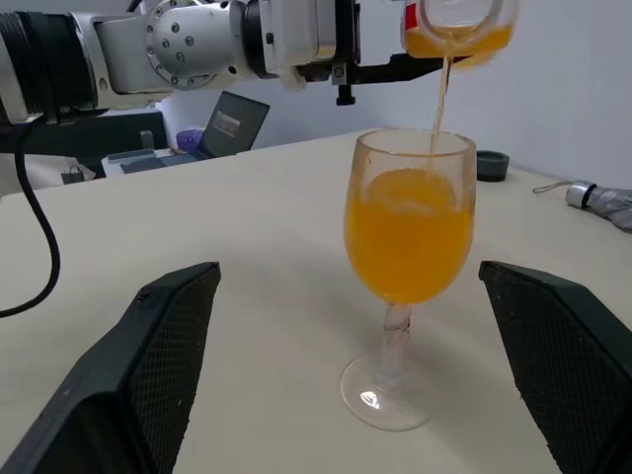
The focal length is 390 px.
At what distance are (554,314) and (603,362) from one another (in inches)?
0.52

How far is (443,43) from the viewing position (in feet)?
0.641

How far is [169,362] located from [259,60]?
0.812 feet

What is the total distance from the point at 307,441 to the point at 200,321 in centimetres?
18.6

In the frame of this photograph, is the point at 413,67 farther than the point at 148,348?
Yes

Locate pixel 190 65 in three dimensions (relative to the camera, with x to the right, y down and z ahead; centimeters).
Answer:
(-8.5, -12.0, 27.1)

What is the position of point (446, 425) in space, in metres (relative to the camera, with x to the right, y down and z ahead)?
(0.088, 0.122, 0.248)

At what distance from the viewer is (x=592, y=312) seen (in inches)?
2.70

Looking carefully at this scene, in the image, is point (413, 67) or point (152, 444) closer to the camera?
point (152, 444)

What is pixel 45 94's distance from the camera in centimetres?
25.3

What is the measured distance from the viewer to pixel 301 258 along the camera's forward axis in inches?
16.84

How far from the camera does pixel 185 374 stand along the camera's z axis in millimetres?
77

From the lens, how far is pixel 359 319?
0.340 m

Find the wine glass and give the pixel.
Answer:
(407,247)

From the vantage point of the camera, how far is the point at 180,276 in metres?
0.085

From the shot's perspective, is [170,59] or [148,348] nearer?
[148,348]

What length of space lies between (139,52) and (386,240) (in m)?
0.218

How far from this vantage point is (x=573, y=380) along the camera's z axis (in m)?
0.068
